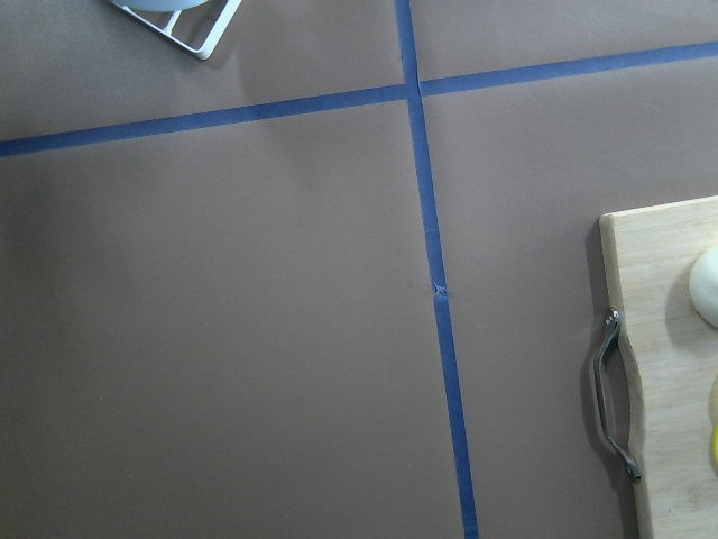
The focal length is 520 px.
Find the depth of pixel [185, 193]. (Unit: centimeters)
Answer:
34.3 cm
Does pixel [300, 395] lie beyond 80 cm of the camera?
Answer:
nope
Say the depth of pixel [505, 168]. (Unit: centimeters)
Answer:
34.4 cm
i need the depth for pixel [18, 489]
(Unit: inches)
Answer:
13.8 in
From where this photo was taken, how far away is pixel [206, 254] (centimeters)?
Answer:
34.5 cm
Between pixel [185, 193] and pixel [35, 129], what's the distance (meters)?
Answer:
0.106 m
